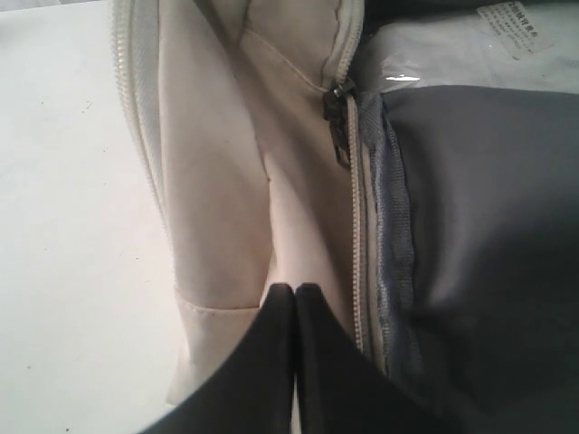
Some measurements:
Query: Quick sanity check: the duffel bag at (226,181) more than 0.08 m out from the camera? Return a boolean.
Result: true
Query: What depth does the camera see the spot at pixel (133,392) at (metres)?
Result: Roughly 0.238 m from the viewpoint.
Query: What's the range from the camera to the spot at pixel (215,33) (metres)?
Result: 0.147 m or so.
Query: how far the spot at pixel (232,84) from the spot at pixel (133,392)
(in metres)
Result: ~0.181 m
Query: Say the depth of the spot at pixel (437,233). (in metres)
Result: Maybe 0.133 m.
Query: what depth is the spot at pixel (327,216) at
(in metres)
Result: I'd estimate 0.152 m.
